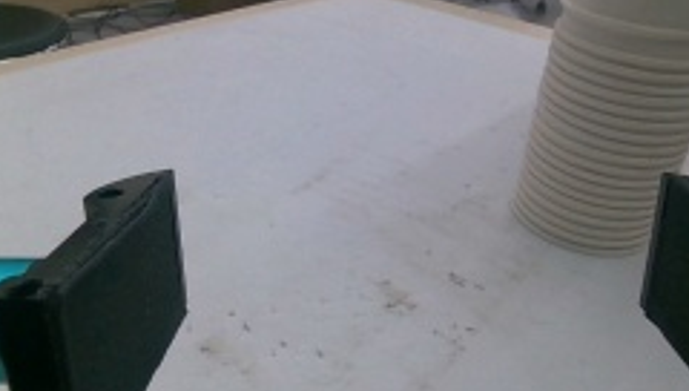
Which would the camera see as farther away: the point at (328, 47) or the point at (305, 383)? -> the point at (328, 47)
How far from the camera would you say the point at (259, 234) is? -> 11.2 inches
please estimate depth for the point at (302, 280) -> 10.2 inches
